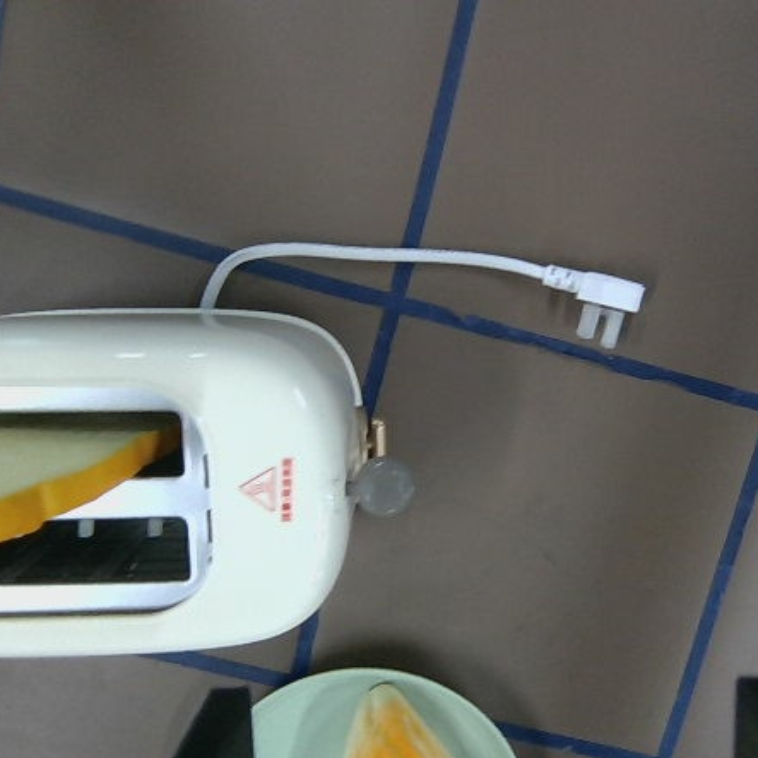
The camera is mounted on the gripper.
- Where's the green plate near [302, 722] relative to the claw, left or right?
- left
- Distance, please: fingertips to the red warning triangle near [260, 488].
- around 164 mm
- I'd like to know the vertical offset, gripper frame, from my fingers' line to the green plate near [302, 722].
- down by 164 mm
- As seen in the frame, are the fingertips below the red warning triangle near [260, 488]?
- yes
